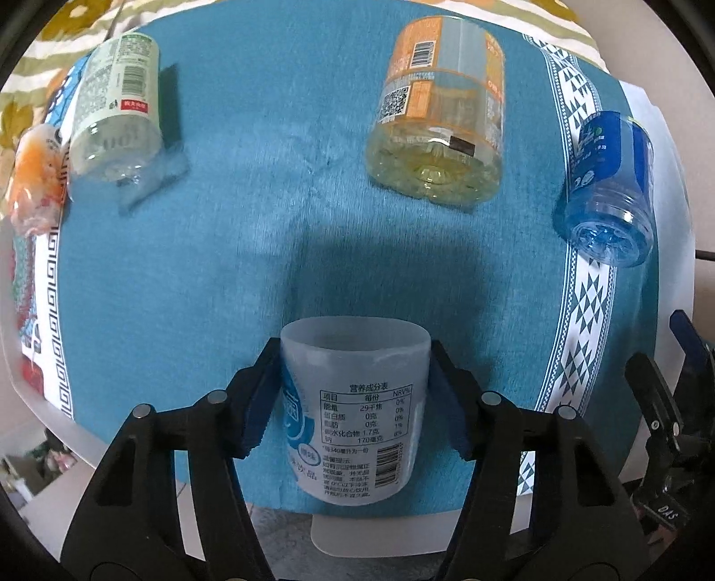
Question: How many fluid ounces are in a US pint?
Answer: 16 fluid ounces

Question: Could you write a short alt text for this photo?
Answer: A black gripper holds a pale labelled cup over a blue cloth with several bottles lying on it.

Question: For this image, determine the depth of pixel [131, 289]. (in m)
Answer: 0.134

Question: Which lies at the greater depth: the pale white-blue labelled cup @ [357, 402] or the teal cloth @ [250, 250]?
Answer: teal cloth

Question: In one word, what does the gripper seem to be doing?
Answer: Grasping

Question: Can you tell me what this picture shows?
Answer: Seen from above, a table covered in a blue cloth with patterned white bands holds several plastic containers, while two black gripper fingers hold a whitish cup with Chinese text on its label.

